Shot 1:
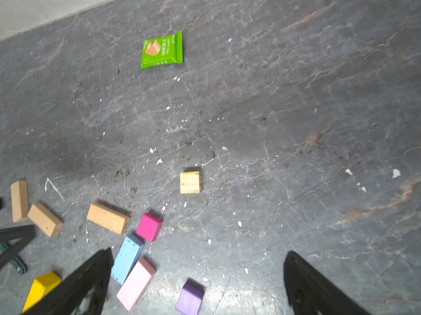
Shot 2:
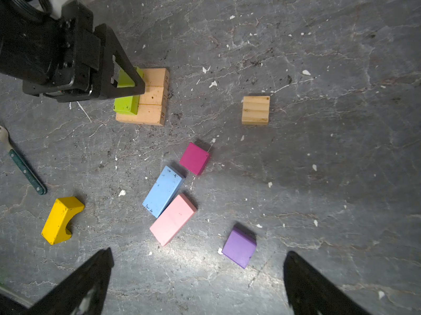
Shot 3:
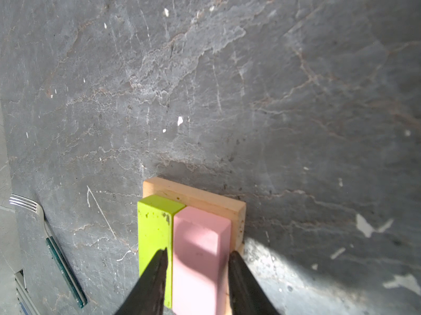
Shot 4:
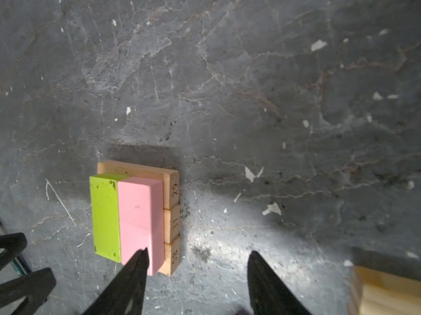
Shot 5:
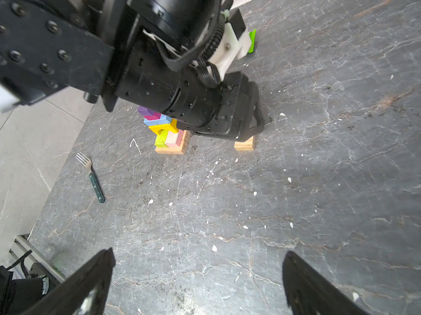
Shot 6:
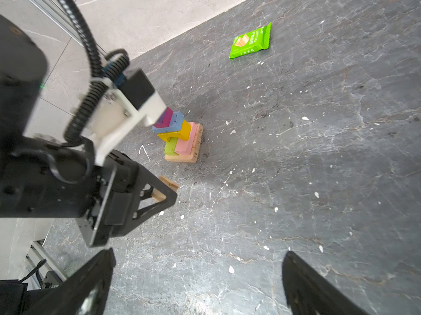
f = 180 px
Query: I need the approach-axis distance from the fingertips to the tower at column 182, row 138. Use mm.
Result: 251 mm
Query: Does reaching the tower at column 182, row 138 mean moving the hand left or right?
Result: left
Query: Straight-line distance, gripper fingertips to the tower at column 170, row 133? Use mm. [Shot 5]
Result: 292 mm
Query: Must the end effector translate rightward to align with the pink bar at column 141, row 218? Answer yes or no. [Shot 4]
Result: no
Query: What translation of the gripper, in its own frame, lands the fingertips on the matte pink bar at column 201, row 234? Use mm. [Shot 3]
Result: right: 3 mm, up: 15 mm, forward: 1 mm
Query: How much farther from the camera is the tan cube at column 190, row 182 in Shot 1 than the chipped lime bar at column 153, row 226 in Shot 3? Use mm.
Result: 156 mm
